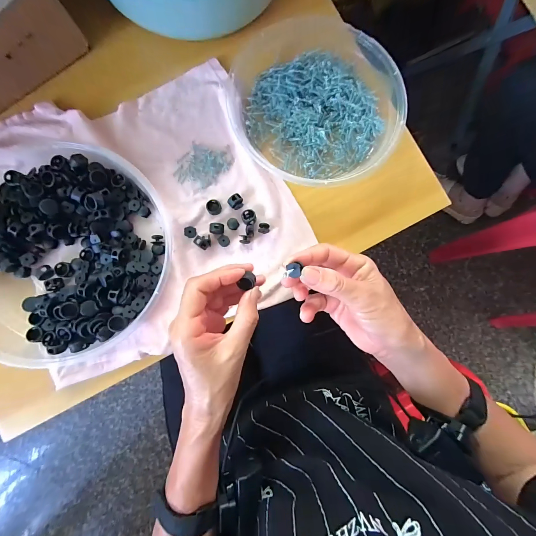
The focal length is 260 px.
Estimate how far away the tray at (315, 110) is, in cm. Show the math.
Endpoints: (226, 101), (407, 101)
True size ≈ 22.2 cm
Apparent size = 407 - 226 = 181 px
Distance from the camera = focal length * true size / apparent size = 260 * 22.2 / 181 = 31.9 cm
